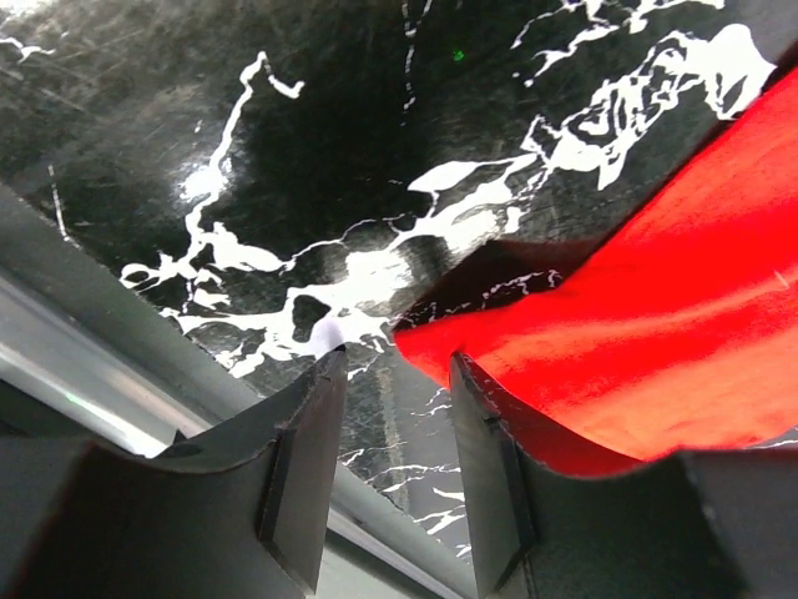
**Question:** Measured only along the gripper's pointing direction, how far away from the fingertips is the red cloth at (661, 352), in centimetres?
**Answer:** Estimated 1.2 centimetres.

